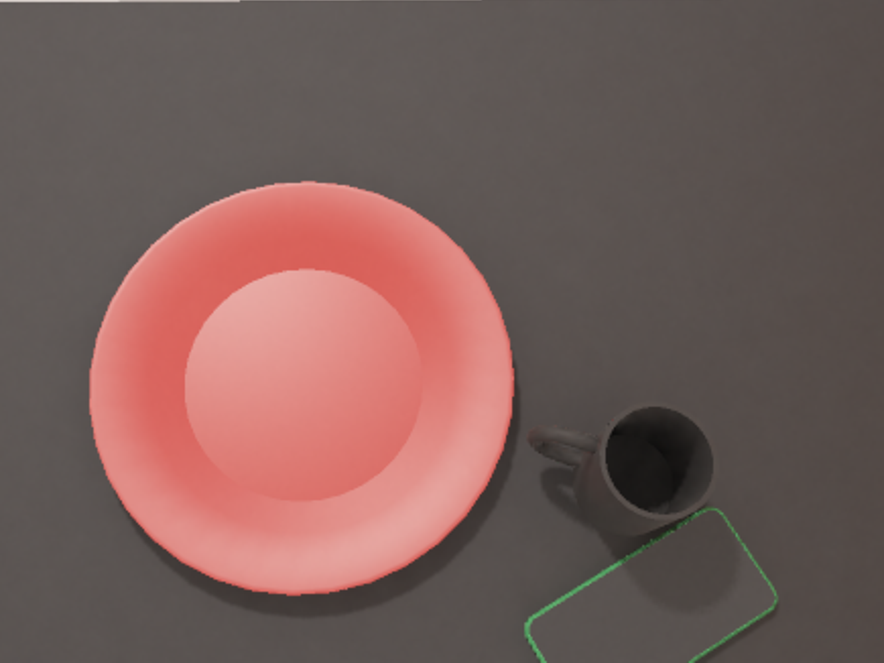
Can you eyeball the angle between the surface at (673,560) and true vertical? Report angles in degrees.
90
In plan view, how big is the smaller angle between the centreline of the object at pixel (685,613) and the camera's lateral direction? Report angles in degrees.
31
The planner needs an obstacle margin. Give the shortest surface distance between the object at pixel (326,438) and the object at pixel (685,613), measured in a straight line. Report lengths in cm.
6.9
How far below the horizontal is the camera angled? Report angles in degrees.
72
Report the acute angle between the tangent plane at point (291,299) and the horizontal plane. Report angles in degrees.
0
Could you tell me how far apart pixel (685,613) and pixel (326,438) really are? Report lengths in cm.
24.0
